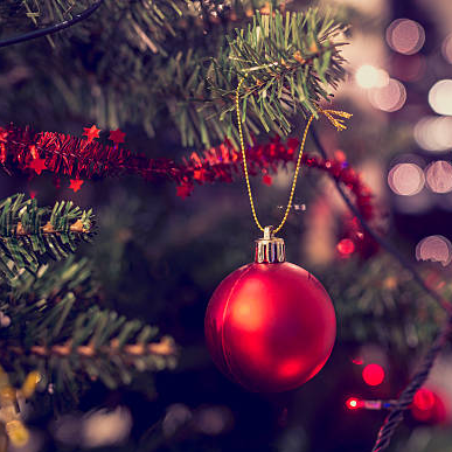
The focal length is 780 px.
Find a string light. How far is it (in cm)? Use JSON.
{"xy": [369, 404], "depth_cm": 27.4}
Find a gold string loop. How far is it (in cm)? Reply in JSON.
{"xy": [299, 159], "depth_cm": 26.0}
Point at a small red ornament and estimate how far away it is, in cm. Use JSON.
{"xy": [270, 322], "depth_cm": 24.4}
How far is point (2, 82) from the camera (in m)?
0.353
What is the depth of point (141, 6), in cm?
28.2
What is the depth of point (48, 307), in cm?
27.0
